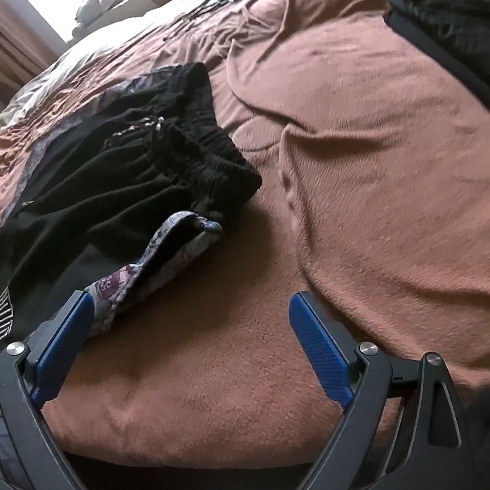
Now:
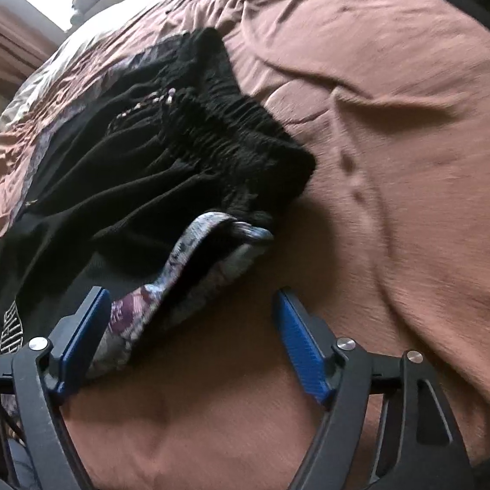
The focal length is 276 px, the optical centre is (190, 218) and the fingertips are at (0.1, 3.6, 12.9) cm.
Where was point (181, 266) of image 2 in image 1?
[157, 247]
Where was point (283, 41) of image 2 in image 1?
[258, 80]
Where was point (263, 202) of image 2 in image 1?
[217, 205]
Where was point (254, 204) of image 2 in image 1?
[211, 206]
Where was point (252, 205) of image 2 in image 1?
[210, 207]
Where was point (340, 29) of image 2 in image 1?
[306, 72]
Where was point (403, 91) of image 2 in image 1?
[344, 127]
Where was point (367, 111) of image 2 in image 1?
[309, 143]
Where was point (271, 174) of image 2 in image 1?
[224, 187]
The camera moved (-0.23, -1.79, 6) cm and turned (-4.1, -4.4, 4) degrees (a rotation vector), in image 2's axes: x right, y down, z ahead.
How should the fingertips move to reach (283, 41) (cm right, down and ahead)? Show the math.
Same point in image 1: (258, 80)
Lens distortion: too large to triangulate
Depth ≈ 22.5 cm
Right of the camera ≈ 9.4 cm
Down from the camera ≈ -18.0 cm
Offset = (right, down, depth) − fingertips = (9.4, -18.0, 22.5) − (0.1, 3.6, 12.9) = (9.3, -21.6, 9.6) cm
If I closed now, would that point be between the fingertips? no
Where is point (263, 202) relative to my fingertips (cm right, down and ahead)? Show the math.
Same point in image 1: (217, 205)
Lens distortion: small
With the camera's turn undone = (217, 205) rotated by (4.1, 4.4, -4) degrees = (237, 182)
Shift in x = 237 − 263 = -26 px
Pixels from centre = 237 − 190 = 47 px
Depth = (focal length × move right − pixels from centre × move ahead) / shift = (276 × (-0.23) − 47 × 6) / (-26) = (-63.48 − 282) / (-26) = -345.48 / (-26) = 13.3 cm
Right of the camera = (x − centre x) × depth / focal length = (263 − 190) × 13.3 / 276 = 3.5 cm
Down from the camera = (y − centre y) × depth / focal length = (202 − 218) × 13.3 / 276 = -0.8 cm
Offset = (right, down, depth) − fingertips = (3.5, -0.8, 13.3) − (0.1, 3.6, 12.9) = (3.4, -4.4, 0.4) cm
If I closed now, would that point be between the fingertips? no
